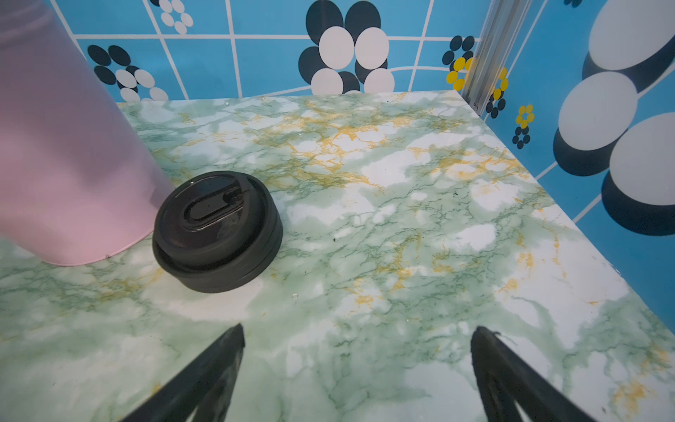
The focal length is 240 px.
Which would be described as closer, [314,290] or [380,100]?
[314,290]

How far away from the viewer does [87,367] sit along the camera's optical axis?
0.475 feet

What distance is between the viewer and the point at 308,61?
0.399 meters

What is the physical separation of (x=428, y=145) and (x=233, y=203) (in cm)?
24.6

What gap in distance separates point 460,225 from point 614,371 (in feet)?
0.434

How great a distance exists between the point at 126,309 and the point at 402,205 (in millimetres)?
235

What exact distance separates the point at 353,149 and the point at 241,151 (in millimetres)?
136

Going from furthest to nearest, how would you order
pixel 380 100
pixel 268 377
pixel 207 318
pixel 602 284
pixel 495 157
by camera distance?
pixel 380 100
pixel 495 157
pixel 602 284
pixel 207 318
pixel 268 377

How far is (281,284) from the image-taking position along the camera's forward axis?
0.184 meters

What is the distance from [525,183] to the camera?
0.904ft

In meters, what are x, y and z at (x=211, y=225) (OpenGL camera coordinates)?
(-0.098, -0.013, -0.166)

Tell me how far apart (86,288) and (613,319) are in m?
0.396

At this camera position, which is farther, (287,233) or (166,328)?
(287,233)

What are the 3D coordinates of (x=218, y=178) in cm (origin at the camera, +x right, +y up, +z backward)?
(-10.5, 2.1, -18.7)

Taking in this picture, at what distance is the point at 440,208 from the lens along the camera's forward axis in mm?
242

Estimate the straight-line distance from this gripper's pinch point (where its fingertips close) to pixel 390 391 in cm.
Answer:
7.8

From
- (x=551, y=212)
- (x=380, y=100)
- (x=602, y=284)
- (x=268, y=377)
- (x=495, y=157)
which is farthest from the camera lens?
(x=380, y=100)

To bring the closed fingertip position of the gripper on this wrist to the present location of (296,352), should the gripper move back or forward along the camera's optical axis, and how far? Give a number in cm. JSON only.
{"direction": "forward", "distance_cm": 6.1}

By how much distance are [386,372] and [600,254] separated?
224mm

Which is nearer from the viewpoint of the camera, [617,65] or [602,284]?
[602,284]

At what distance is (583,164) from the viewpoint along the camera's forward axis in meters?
0.286

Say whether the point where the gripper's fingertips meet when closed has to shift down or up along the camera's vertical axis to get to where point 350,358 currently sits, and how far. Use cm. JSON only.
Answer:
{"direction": "down", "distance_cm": 4.2}

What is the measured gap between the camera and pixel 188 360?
0.149 m

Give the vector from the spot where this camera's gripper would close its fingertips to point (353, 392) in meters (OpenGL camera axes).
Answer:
(0.001, -0.055, -0.048)

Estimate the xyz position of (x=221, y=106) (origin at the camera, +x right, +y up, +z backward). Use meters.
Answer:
(-0.191, 0.139, -0.349)

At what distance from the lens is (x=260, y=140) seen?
0.300 metres

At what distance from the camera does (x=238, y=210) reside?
0.174 m
